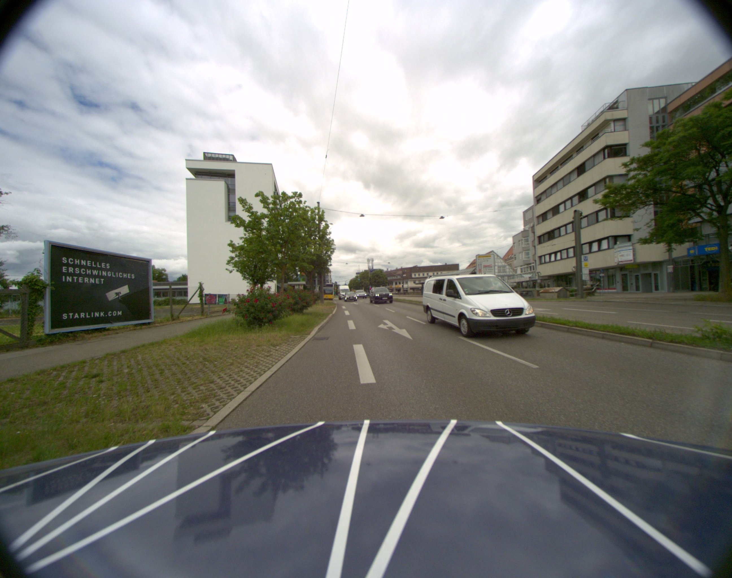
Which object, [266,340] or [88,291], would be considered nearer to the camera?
[266,340]

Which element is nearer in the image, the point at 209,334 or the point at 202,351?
the point at 202,351

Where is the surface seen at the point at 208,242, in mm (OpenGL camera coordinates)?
(-26318, 8230, -42496)

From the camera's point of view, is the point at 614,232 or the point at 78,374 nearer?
the point at 78,374

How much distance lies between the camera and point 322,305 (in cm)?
2445

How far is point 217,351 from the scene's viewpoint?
718 centimetres

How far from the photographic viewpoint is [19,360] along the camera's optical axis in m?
6.54

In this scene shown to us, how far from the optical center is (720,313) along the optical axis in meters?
12.2

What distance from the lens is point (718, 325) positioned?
924 cm

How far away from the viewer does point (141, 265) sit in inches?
435

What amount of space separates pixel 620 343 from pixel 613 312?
1181cm

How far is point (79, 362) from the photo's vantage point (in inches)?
248

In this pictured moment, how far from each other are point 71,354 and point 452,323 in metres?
11.0

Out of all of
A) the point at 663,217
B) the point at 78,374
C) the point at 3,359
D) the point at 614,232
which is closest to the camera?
the point at 78,374

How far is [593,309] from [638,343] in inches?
539

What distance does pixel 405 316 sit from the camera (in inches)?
583

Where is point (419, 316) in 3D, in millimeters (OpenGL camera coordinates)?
(2869, -1374, -14198)

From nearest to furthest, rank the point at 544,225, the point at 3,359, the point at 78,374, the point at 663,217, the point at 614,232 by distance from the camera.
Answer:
the point at 78,374
the point at 3,359
the point at 663,217
the point at 614,232
the point at 544,225

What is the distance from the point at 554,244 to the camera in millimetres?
43897

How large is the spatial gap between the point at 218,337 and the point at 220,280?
39.3m

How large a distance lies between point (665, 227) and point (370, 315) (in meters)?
18.6

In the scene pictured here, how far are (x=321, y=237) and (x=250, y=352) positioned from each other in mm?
18410

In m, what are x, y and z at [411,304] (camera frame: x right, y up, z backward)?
(4.01, -1.12, -23.29)
